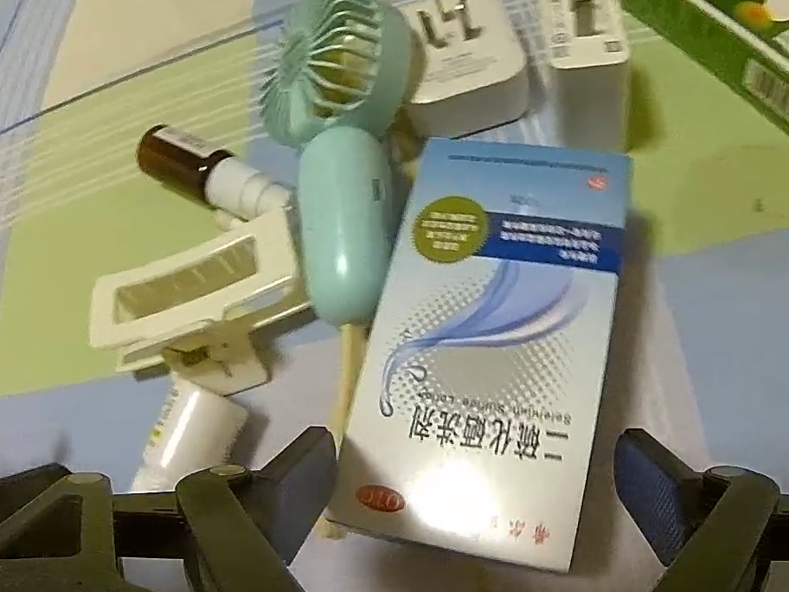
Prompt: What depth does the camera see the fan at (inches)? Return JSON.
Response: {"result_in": 8.4}

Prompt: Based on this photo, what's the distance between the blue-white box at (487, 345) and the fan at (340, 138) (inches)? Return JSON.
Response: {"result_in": 3.7}

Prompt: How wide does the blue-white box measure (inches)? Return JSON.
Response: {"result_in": 2.5}

